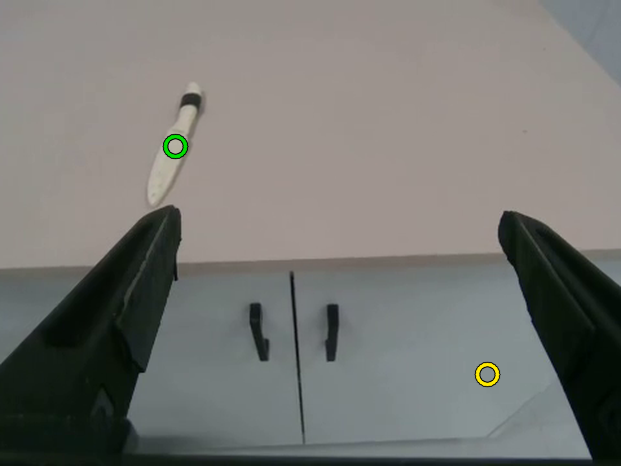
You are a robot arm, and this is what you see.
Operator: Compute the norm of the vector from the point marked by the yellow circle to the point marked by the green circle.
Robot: 508 millimetres
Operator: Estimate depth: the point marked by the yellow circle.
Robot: 594 millimetres
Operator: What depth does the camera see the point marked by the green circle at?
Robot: 438 millimetres
